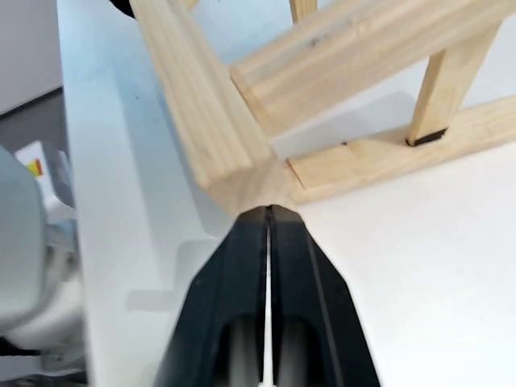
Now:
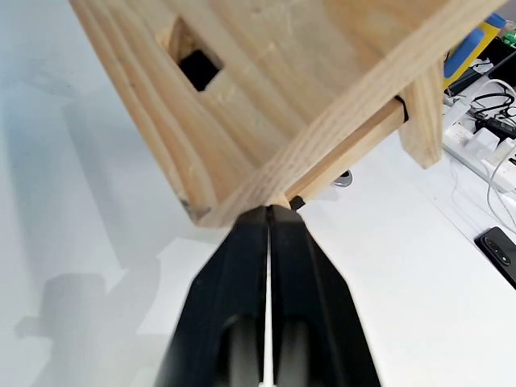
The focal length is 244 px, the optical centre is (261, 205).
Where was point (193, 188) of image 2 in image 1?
moved
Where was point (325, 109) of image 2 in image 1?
moved
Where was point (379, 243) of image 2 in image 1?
out of view
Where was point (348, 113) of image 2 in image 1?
moved
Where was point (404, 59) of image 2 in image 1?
moved
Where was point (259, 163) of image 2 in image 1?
moved
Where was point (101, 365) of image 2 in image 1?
[318, 235]
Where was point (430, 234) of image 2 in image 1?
out of view
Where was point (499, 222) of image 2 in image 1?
out of view
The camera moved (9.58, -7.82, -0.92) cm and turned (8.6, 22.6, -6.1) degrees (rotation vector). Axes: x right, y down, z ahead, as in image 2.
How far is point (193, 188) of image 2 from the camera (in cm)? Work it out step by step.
Same point in image 1: it moved, so can't triangulate
Depth by eye: about 10.9 cm
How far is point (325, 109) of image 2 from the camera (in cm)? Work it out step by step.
Same point in image 1: it moved, so can't triangulate
Depth by eye: about 8.7 cm
